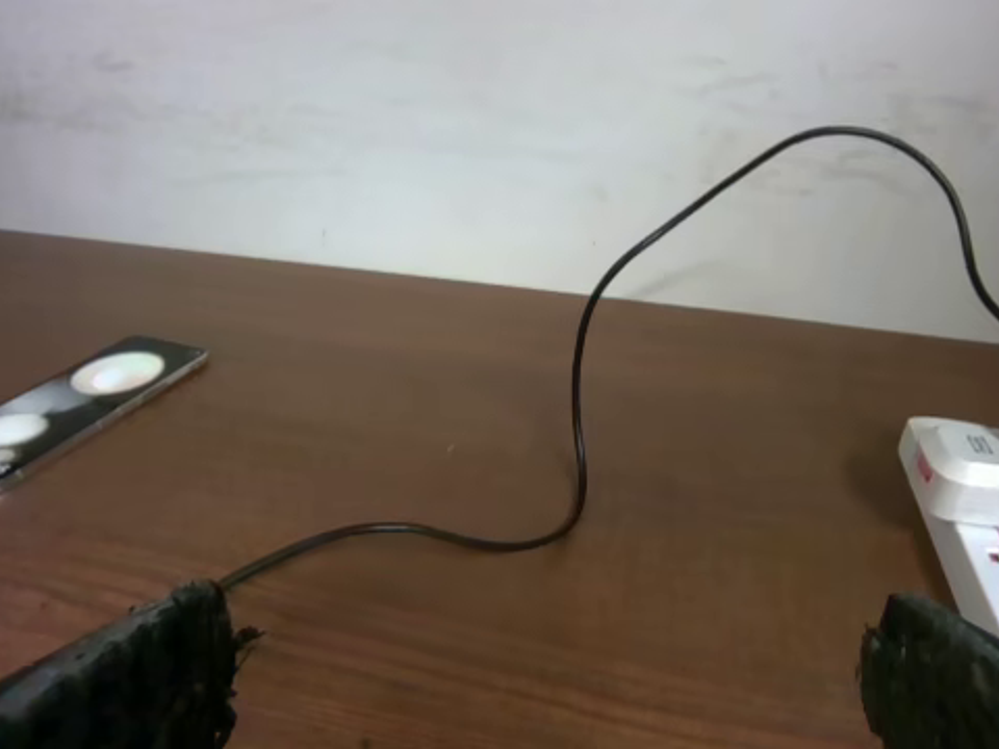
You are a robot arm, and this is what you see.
Where is the phone relative to the white adapter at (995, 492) in the image, left or right?
A) left
B) right
A)
Does pushing the gripper 20 cm ahead make its fingertips undershoot the phone?
A) No
B) Yes
B)
Would the fingertips overshoot the level of the white adapter were the gripper moved 8.6 cm forward along its axis?
A) Yes
B) No
B)
